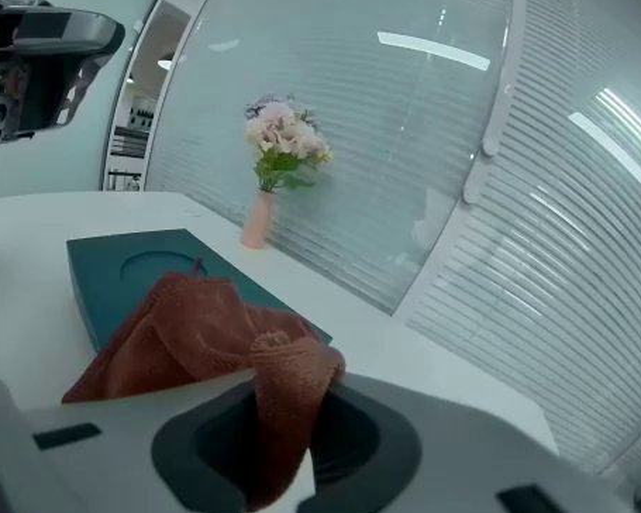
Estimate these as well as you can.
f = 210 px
(1) For this image, determine the depth of the spot at pixel (457, 267).
Solution: 38.5 cm
(2) Please report the distance between the lens and the spot at pixel (464, 93).
Solution: 32.5 cm
(3) am i right that the spot at pixel (226, 171) is further from camera than the spot at pixel (406, 169)
(yes/no)
Solution: yes
